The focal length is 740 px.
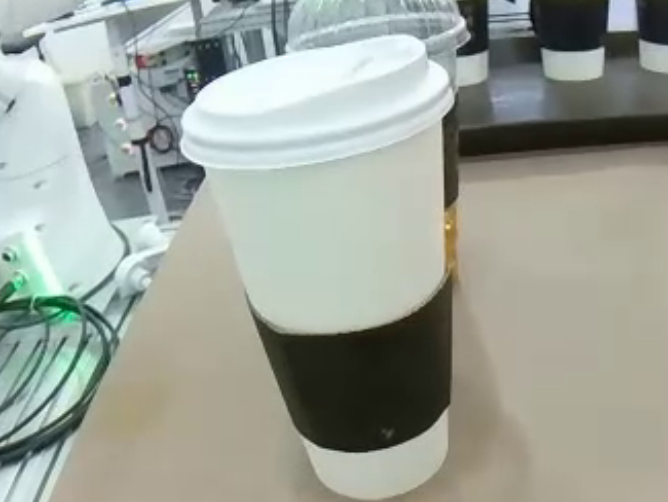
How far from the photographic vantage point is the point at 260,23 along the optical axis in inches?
88.45

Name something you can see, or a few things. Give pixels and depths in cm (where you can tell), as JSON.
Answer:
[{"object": "clear cup", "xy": [393, 7]}, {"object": "white cup", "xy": [342, 258], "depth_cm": 22.9}]

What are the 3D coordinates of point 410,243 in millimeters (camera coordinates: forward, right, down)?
(236, 24, -2)

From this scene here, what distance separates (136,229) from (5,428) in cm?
33.9

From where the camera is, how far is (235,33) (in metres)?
2.278

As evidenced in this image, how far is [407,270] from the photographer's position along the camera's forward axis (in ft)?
0.790

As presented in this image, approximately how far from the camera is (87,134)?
3864 mm

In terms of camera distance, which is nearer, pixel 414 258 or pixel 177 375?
pixel 414 258

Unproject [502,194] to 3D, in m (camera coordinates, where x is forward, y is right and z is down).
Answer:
(0.523, 0.119, -0.041)

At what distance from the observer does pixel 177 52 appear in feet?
9.278

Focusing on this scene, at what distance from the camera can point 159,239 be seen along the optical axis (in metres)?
0.845

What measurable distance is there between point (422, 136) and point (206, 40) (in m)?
2.257

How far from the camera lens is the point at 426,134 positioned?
22.3 centimetres

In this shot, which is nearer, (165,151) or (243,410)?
(243,410)

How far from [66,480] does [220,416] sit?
0.083 m

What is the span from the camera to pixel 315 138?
20.5cm

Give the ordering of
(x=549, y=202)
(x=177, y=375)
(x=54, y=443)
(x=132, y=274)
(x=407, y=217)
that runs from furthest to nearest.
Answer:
(x=132, y=274), (x=54, y=443), (x=549, y=202), (x=177, y=375), (x=407, y=217)

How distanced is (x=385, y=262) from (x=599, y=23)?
0.562m
